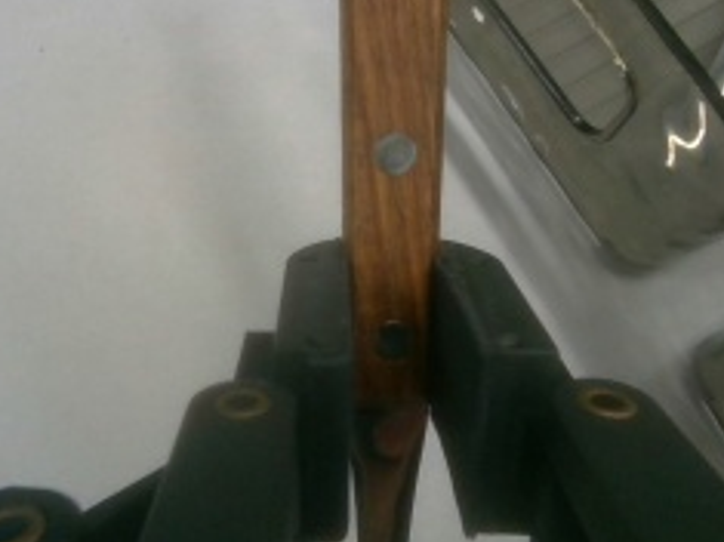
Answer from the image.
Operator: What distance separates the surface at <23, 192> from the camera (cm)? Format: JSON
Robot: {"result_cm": 19.8}
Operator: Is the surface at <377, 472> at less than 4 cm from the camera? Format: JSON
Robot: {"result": false}
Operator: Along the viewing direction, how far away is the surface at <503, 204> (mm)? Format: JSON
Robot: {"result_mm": 199}
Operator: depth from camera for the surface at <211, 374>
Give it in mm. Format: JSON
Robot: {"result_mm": 187}
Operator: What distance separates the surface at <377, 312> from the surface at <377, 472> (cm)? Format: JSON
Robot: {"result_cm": 2.5}
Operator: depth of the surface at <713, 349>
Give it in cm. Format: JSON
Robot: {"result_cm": 18.7}
